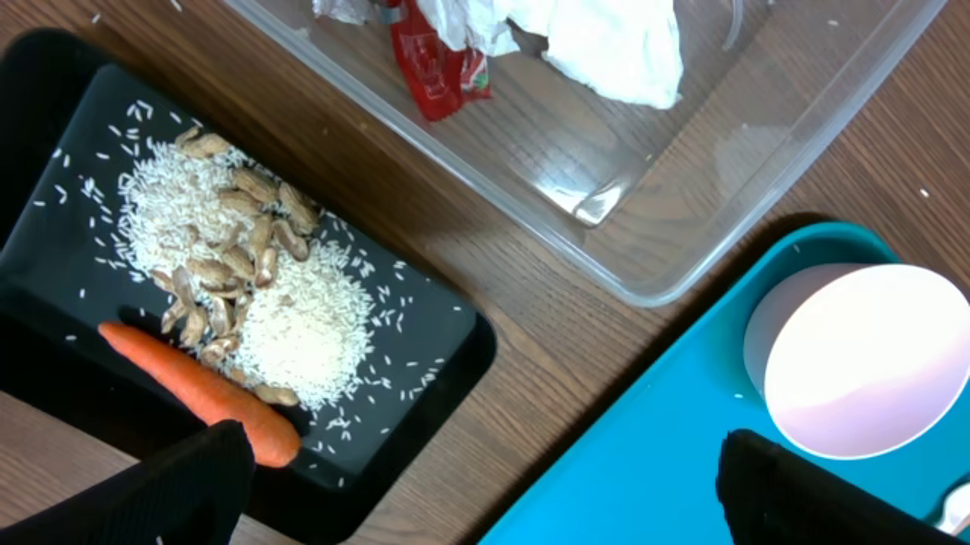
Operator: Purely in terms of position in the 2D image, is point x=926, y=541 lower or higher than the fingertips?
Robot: lower
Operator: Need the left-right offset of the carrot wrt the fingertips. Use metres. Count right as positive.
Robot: -0.162
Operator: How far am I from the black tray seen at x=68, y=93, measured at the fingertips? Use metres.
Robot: 0.297
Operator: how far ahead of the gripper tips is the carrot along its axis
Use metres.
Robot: 0.158
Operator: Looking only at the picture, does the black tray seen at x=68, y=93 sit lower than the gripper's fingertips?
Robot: no
